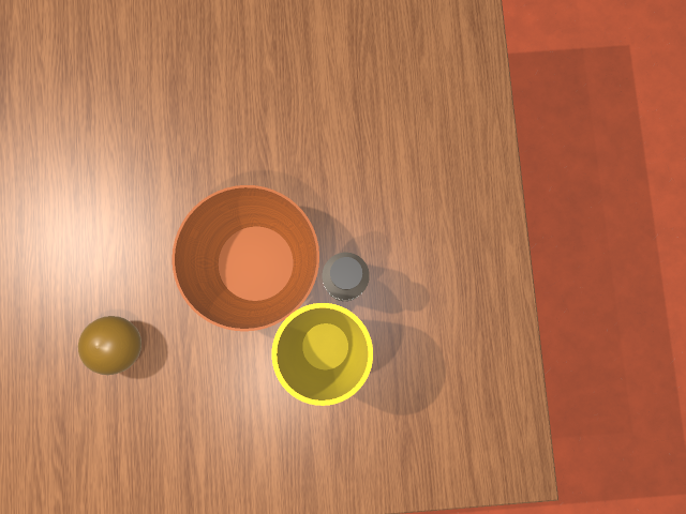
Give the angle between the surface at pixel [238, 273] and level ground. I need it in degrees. About 0°
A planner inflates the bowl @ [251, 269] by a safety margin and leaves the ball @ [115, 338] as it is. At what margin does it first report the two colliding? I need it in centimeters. About 7.4 cm
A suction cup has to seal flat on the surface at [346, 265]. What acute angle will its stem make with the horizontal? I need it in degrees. About 90°
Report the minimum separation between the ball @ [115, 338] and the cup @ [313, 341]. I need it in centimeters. About 15.7 cm
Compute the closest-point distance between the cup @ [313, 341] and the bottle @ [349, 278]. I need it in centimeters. About 1.0 cm
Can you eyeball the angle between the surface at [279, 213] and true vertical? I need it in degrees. About 26°
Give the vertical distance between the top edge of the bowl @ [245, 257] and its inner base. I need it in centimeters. About 6.5 cm
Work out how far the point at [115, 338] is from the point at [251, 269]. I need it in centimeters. About 15.6 cm
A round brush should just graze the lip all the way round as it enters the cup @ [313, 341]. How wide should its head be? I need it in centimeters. About 8.1 cm
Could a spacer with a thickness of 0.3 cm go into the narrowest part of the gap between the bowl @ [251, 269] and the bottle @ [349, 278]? Yes
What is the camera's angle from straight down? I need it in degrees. About 6°
